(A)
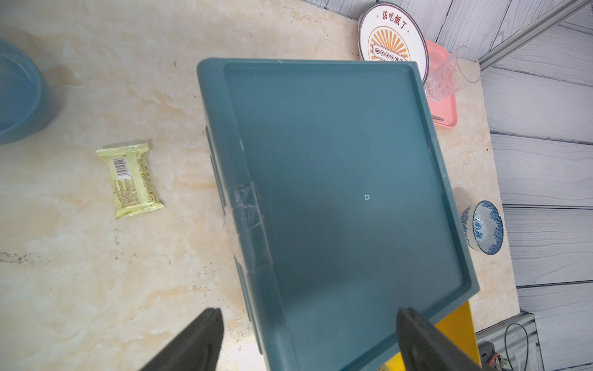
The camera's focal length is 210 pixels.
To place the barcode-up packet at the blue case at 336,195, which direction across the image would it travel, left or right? Right.
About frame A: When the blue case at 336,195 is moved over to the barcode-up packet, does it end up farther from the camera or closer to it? Farther.
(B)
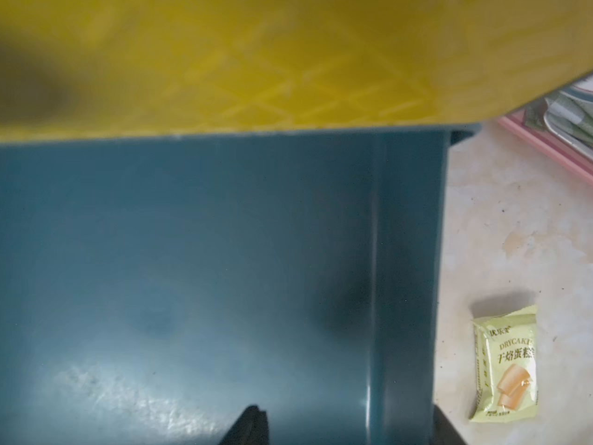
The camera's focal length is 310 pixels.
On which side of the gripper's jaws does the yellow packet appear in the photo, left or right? Right.
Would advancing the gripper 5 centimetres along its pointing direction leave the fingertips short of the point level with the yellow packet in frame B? Yes.
